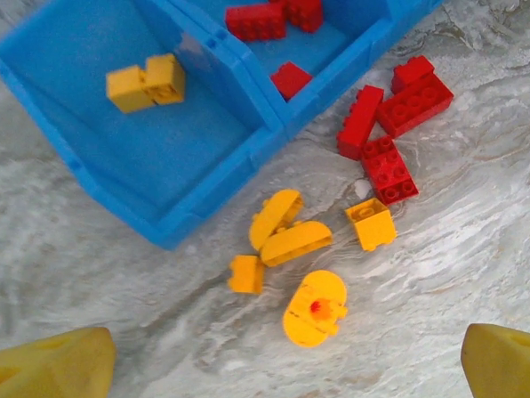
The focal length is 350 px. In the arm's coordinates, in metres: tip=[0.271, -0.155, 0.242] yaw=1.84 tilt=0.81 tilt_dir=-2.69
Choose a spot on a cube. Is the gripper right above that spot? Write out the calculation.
Cube: pixel (372, 223)
Spot straight below the gripper: (335, 341)
Offset right in the picture ≈ 0.037 m
Offset up in the picture ≈ 0.094 m
Picture right, in the arm's axes = (cos(yaw), sin(yaw)) = (cos(1.84), sin(1.84)) = (-0.266, 0.964)
Picture up, in the arm's axes = (-sin(yaw), cos(yaw)) = (-0.964, -0.266)
Move = offset right * picture right + offset up * picture up = 0.037 * (-0.266, 0.964) + 0.094 * (-0.964, -0.266) = (-0.100, 0.011) m
Target = tip + move = (0.271, -0.155) + (-0.100, 0.011) = (0.171, -0.144) m
Distance to move = sqrt((-0.100)^2 + 0.011^2) = 0.101 m
Lined up (within 0.02 m)? 0.101 >= 0.02, so no
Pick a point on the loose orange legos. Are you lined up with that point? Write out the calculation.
Loose orange legos: pixel (296, 243)
Spot straight below the gripper: (335, 341)
Offset right in the picture ≈ -0.027 m
Offset up in the picture ≈ 0.079 m
Picture right, in the arm's axes = (cos(yaw), sin(yaw)) = (cos(1.84), sin(1.84)) = (-0.266, 0.964)
Picture up, in the arm's axes = (-sin(yaw), cos(yaw)) = (-0.964, -0.266)
Move = offset right * picture right + offset up * picture up = -0.027 * (-0.266, 0.964) + 0.079 * (-0.964, -0.266) = (-0.069, -0.047) m
Target = tip + move = (0.271, -0.155) + (-0.069, -0.047) = (0.202, -0.202) m
Distance to move = sqrt((-0.069)^2 + (-0.047)^2) = 0.083 m
Lined up (within 0.02 m)? 0.083 >= 0.02, so no
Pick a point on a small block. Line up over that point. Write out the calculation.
Small block: pixel (247, 273)
Spot straight below the gripper: (335, 341)
Offset right in the picture ≈ -0.070 m
Offset up in the picture ≈ 0.056 m
Picture right, in the arm's axes = (cos(yaw), sin(yaw)) = (cos(1.84), sin(1.84)) = (-0.266, 0.964)
Picture up, in the arm's axes = (-sin(yaw), cos(yaw)) = (-0.964, -0.266)
Move = offset right * picture right + offset up * picture up = -0.070 * (-0.266, 0.964) + 0.056 * (-0.964, -0.266) = (-0.035, -0.082) m
Target = tip + move = (0.271, -0.155) + (-0.035, -0.082) = (0.236, -0.237) m
Distance to move = sqrt((-0.035)^2 + (-0.082)^2) = 0.089 m
Lined up already (within 0.02 m)? 0.089 >= 0.02, so no
